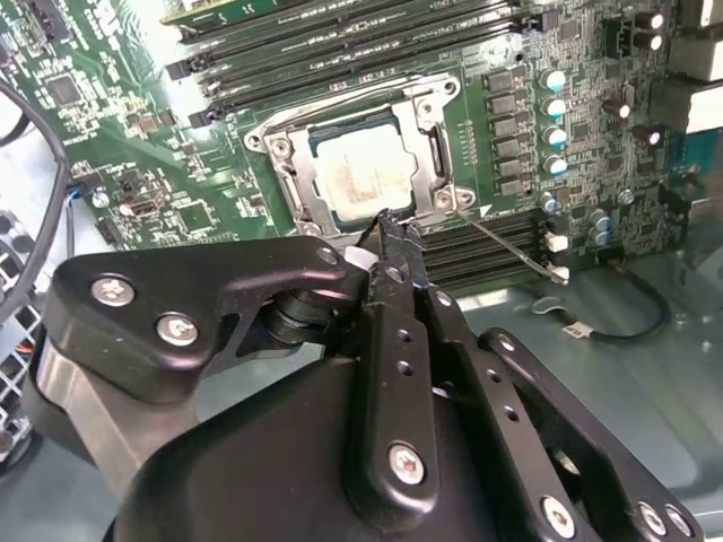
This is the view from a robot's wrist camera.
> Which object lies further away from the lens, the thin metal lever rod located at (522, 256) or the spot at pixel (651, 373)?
The thin metal lever rod located at (522, 256).
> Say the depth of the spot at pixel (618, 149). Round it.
Approximately 22 cm.
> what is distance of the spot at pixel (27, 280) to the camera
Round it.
Approximately 19 cm.
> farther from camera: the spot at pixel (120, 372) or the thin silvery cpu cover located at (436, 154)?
The thin silvery cpu cover located at (436, 154).
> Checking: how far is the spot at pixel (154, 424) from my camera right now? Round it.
Approximately 7 cm.
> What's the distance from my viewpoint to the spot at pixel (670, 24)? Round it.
Approximately 19 cm.
